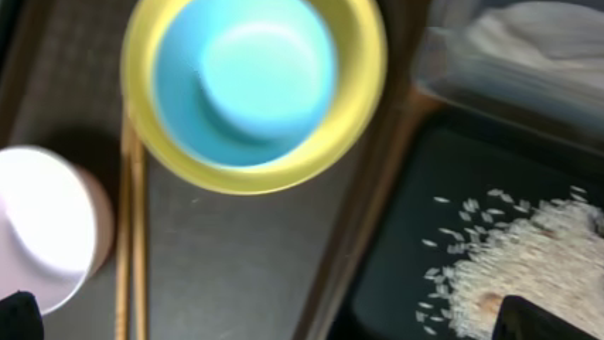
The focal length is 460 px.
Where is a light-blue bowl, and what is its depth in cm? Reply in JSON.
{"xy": [245, 57], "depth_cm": 33.8}
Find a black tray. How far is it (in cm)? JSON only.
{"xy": [474, 155], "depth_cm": 30.9}
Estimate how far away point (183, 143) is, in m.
0.300
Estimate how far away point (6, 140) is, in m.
0.381
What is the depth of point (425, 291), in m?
0.314
